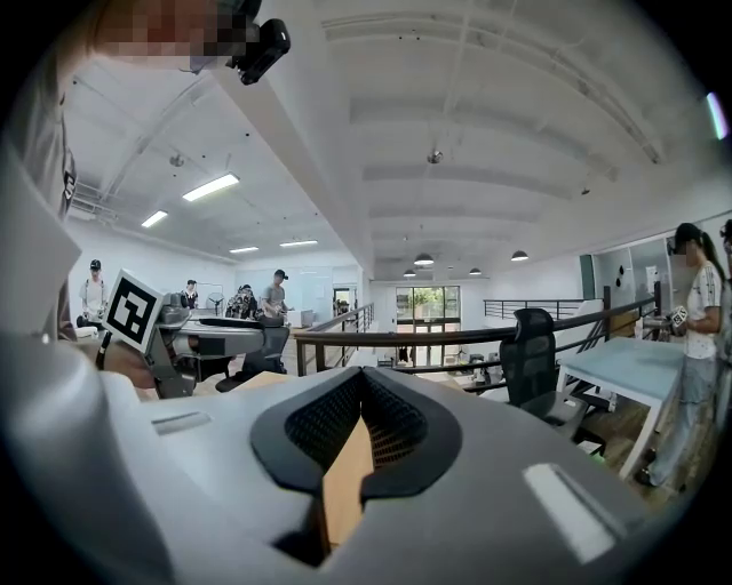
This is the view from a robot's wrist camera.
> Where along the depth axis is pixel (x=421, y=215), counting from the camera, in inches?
The depth is 186.4in.
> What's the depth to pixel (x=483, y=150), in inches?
The camera is 87.2in from pixel (x=483, y=150).
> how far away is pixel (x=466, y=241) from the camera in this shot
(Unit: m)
Looks like 6.082m.
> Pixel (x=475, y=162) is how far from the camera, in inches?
I'd estimate 101.3in.
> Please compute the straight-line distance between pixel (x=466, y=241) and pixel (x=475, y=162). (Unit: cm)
It comes to 400.3cm.
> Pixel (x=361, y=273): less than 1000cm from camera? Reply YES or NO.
YES
